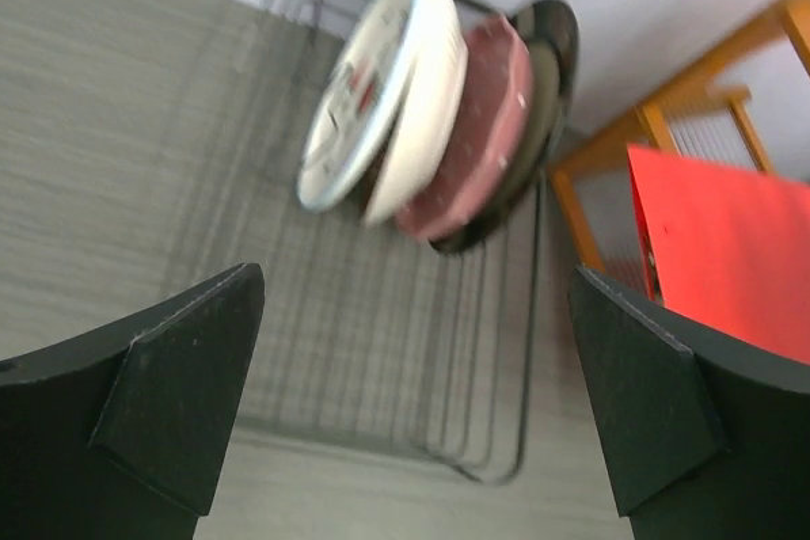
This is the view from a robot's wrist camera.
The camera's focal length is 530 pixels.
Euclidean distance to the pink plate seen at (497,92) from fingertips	25.0 cm.
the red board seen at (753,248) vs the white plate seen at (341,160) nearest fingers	The white plate.
